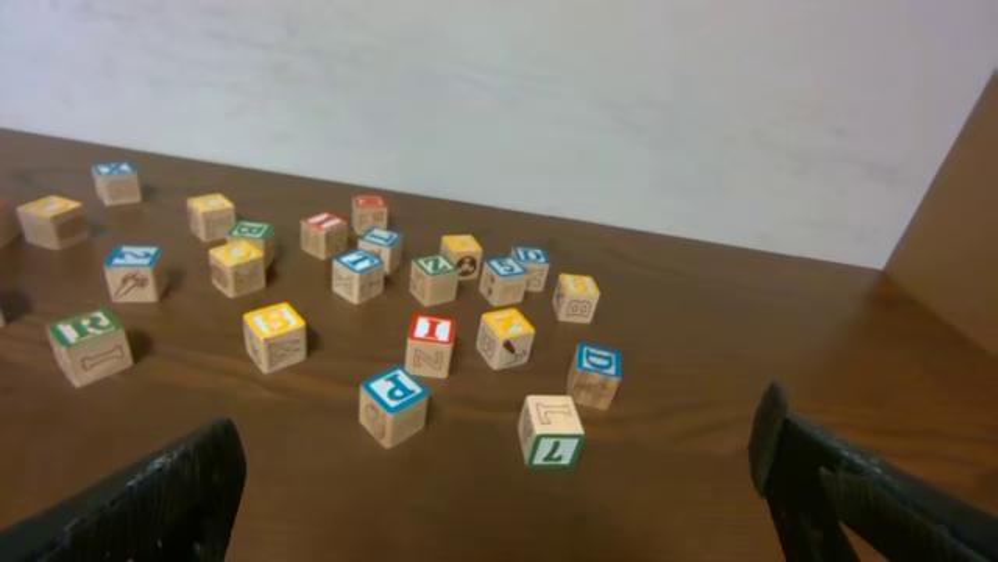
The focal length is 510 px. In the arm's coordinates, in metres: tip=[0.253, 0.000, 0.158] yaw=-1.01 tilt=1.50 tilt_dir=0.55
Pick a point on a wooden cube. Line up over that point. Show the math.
Wooden cube: at (275, 337)
Going straight down, the gripper lands: below the picture
Gap right in the picture ≈ -0.121 m
Gap up in the picture ≈ 0.192 m
Picture right, in the arm's axes = (cos(yaw), sin(yaw)) = (cos(-1.01), sin(-1.01)) = (0.532, -0.847)
Picture up, in the arm's axes = (-sin(yaw), cos(yaw)) = (0.847, 0.532)
Move = gap right × picture right + gap up × picture up = -0.121 × (0.532, -0.847) + 0.192 × (0.847, 0.532) = (0.098, 0.205) m
Target = tip + move = (0.253, 0.000) + (0.098, 0.205) = (0.351, 0.205) m
Distance to move = √(0.098² + 0.205²) = 0.227 m
Lined up before moving (within 0.02 m)? 0.227 ≥ 0.02, so no
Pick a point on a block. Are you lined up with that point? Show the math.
Block: at (393, 392)
Going straight down, the gripper lands: below the picture
Gap right in the picture ≈ -0.041 m
Gap up in the picture ≈ 0.158 m
Picture right, in the arm's axes = (cos(yaw), sin(yaw)) = (cos(-1.01), sin(-1.01)) = (0.532, -0.847)
Picture up, in the arm's axes = (-sin(yaw), cos(yaw)) = (0.847, 0.532)
Move = gap right × picture right + gap up × picture up = -0.041 × (0.532, -0.847) + 0.158 × (0.847, 0.532) = (0.112, 0.119) m
Target = tip + move = (0.253, 0.000) + (0.112, 0.119) = (0.365, 0.119) m
Distance to move = √(0.112² + 0.119²) = 0.163 m
Lined up (within 0.02 m)? 0.163 ≥ 0.02, so no
